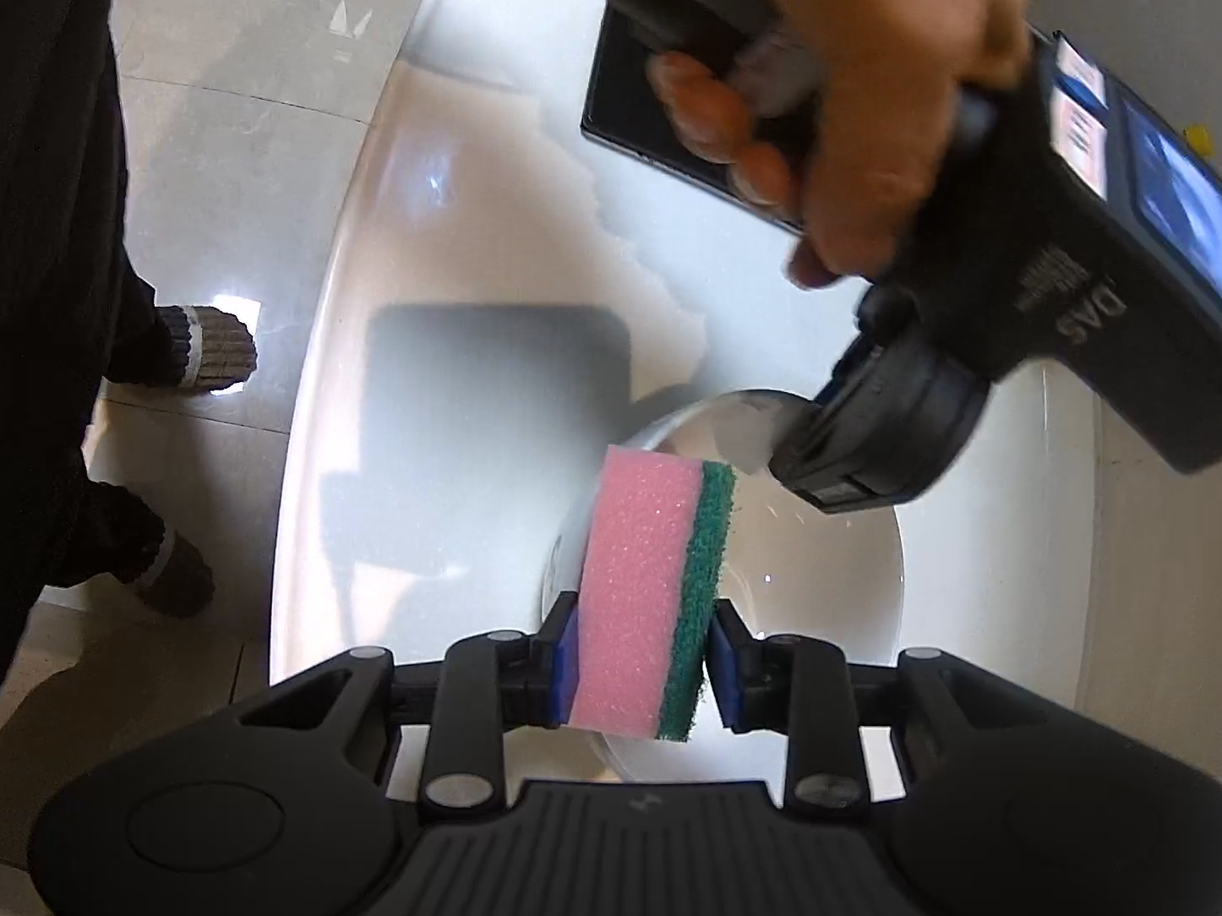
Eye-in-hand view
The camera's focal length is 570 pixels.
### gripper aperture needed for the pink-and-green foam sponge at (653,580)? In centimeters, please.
3.2

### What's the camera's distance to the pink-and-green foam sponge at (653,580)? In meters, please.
0.132

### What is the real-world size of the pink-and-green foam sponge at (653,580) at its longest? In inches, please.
2.8

